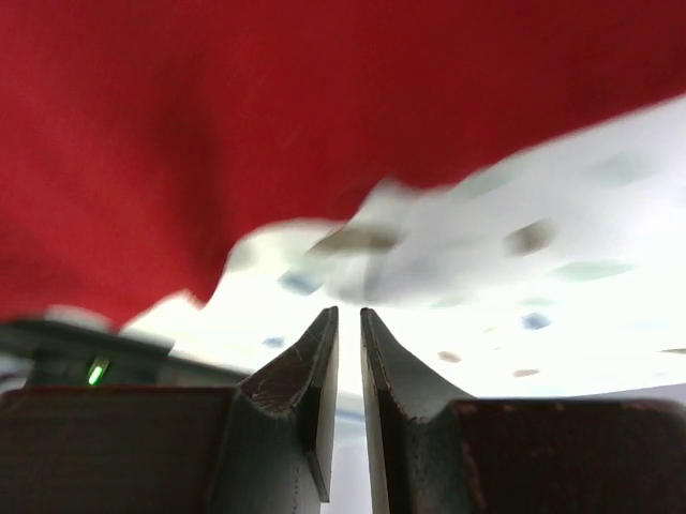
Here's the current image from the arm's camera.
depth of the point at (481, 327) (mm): 172
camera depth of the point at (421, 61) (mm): 70
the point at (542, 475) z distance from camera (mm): 30
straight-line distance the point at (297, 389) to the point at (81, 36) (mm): 73
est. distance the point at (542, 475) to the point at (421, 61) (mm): 64
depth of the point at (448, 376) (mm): 240
